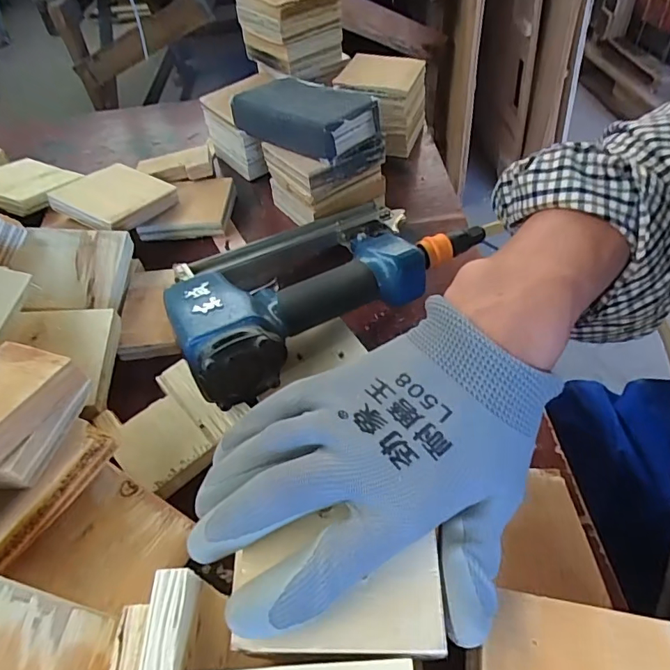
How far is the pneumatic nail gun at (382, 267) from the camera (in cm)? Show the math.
Endpoints: (209, 402), (482, 226)
True span ≈ 26.9 cm
Span in pixels = √((482 - 209)² + (402 - 226)²) = 325 px
Focal length ≈ 480 px
Depth = focal length × true span / span in pixels = 480 × 26.9 / 325 = 39.7 cm
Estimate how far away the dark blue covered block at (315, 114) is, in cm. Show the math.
Endpoints: (231, 103), (381, 134)
True span ≈ 14.9 cm
Span in pixels = √((381 - 231)² + (134 - 103)²) = 153 px
Depth = focal length × true span / span in pixels = 480 × 14.9 / 153 = 46.7 cm
